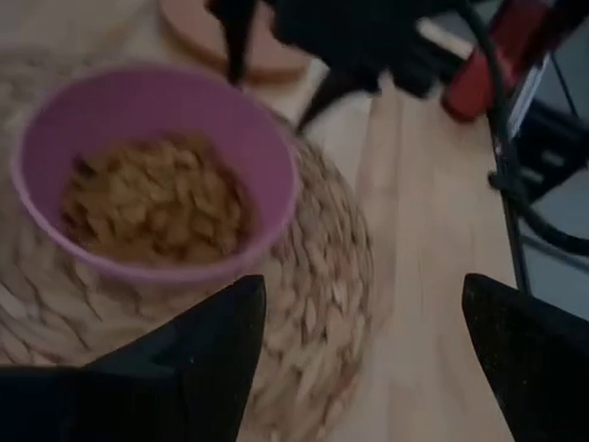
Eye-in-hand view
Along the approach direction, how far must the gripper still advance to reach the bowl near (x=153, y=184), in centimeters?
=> 14.4 cm.
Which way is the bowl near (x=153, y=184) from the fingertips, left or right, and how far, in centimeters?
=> 12.3 cm to the left.
